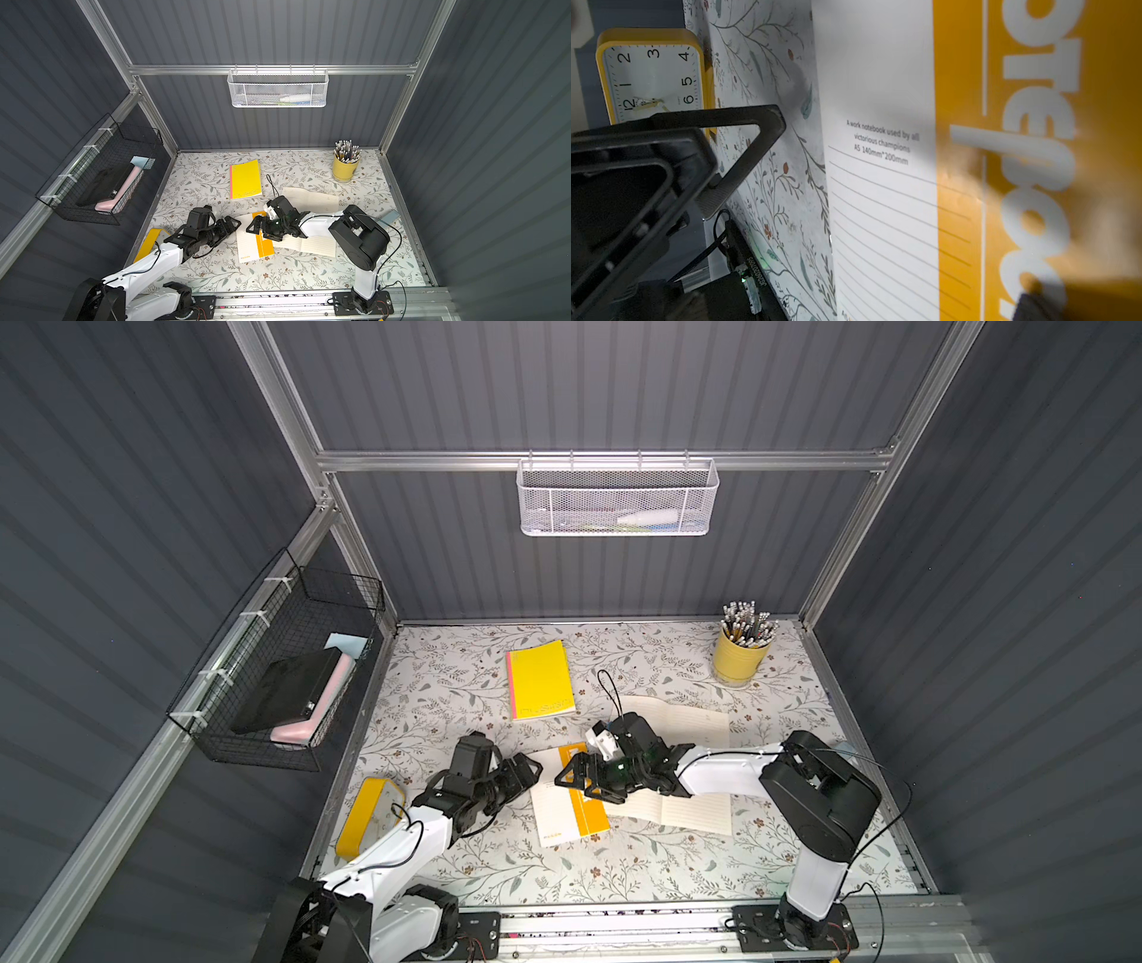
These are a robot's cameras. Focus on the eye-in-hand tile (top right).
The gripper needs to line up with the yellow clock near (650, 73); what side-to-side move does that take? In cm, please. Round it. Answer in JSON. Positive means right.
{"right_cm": -23}

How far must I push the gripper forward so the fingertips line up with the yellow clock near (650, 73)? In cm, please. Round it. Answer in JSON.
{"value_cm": 27}

